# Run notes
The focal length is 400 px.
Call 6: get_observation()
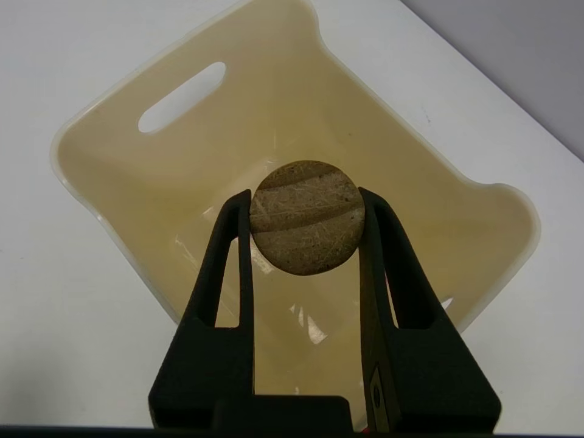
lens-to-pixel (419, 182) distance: 256 millimetres
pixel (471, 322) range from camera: 229 millimetres
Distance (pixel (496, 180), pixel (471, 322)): 93 millimetres
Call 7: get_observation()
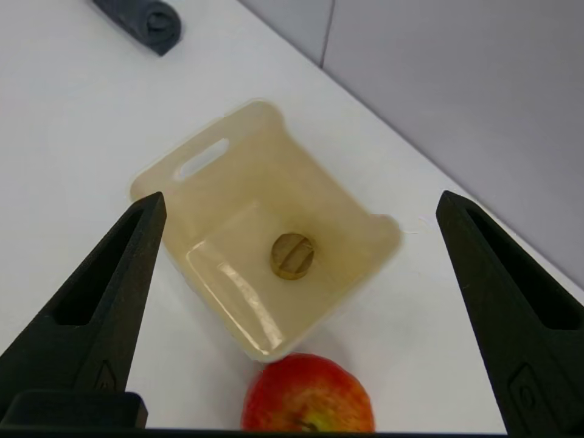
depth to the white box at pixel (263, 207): 337 millimetres
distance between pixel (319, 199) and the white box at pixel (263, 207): 49 millimetres
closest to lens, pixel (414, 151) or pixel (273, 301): Pixel (273, 301)
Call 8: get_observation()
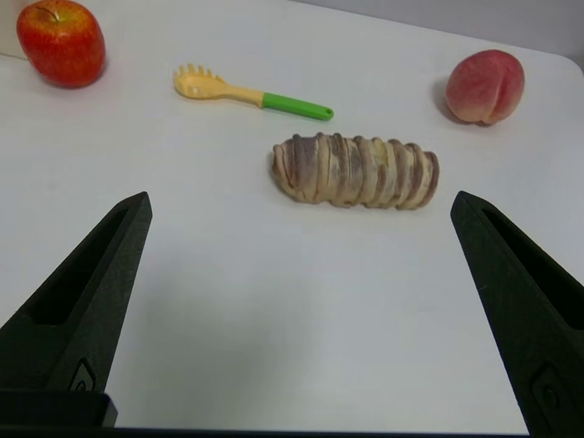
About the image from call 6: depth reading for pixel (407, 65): 280 millimetres
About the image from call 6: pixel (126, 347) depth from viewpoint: 215 millimetres
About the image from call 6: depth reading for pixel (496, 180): 260 millimetres
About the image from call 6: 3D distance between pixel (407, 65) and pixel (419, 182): 87 millimetres
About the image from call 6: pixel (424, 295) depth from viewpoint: 85 millimetres
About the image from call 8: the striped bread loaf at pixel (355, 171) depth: 343 millimetres
